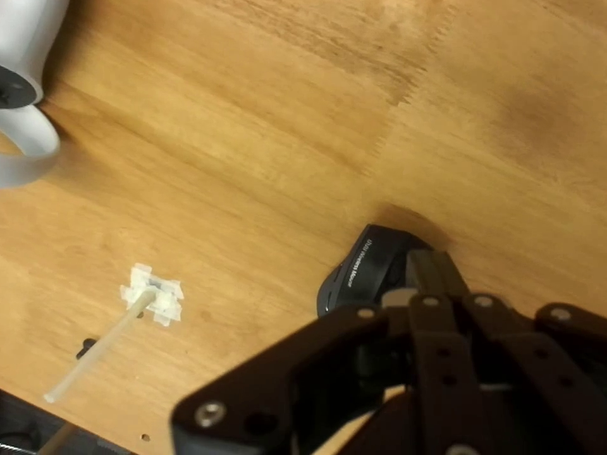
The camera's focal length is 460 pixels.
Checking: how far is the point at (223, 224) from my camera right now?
31.3 cm

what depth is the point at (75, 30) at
28.7 cm

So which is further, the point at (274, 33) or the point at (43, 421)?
the point at (43, 421)

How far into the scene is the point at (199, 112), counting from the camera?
28.7 cm

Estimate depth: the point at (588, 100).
23.1 cm

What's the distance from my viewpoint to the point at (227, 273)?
32.7 cm

